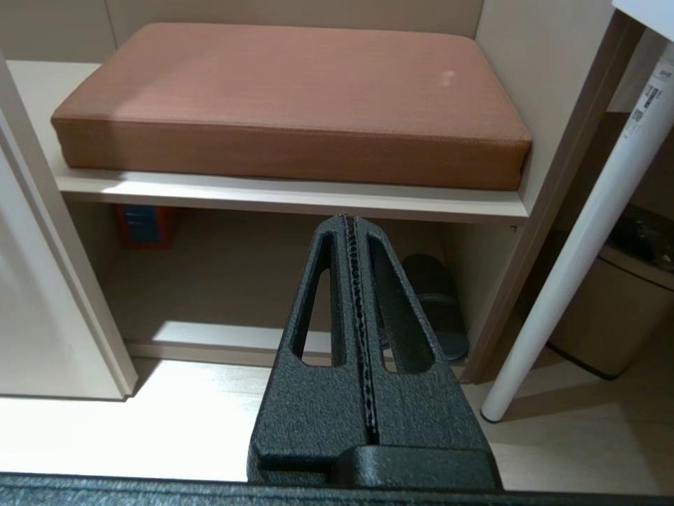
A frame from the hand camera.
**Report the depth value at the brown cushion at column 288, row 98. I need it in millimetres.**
671 millimetres

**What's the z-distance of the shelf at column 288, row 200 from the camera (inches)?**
25.3 inches

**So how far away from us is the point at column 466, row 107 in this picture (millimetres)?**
673 millimetres

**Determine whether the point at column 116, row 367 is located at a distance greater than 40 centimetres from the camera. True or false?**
true

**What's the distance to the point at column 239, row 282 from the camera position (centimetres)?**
99.8 centimetres

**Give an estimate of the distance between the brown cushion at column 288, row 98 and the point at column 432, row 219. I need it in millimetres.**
276 millimetres

